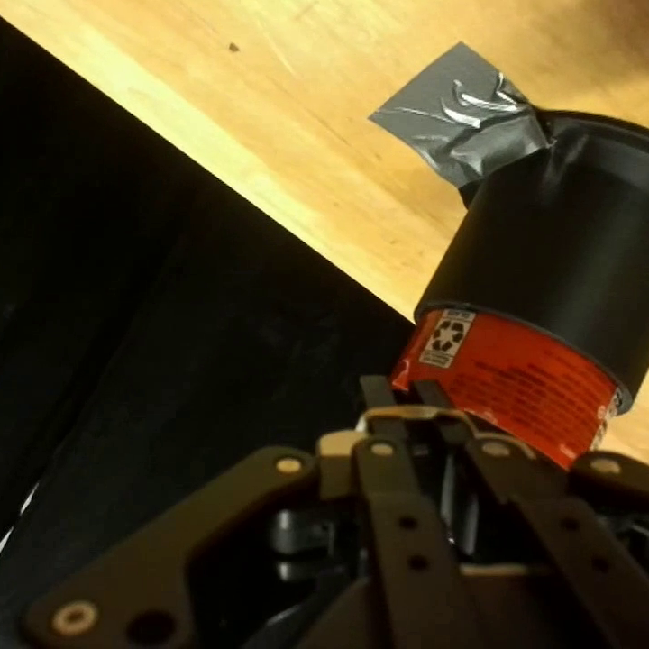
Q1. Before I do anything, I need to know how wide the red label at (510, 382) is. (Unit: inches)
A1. 1.3in, roughly.

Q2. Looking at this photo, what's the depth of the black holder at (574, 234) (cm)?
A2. It's roughly 20.6cm from the lens.

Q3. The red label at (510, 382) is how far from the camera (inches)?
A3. Around 7.7in.

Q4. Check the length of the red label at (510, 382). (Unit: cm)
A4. Around 6.4cm, longest side.

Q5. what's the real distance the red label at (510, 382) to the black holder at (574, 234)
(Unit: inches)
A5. 2.1in

